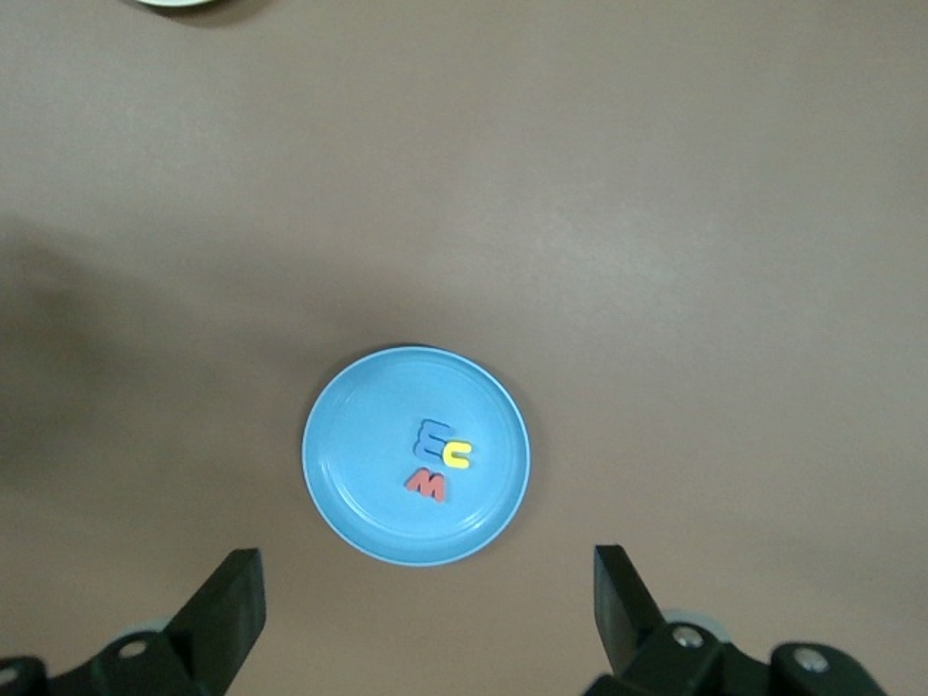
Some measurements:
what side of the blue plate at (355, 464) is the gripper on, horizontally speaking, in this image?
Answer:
right
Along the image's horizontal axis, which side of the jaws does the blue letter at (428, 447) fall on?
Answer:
left
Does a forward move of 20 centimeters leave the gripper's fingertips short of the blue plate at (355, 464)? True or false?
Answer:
true
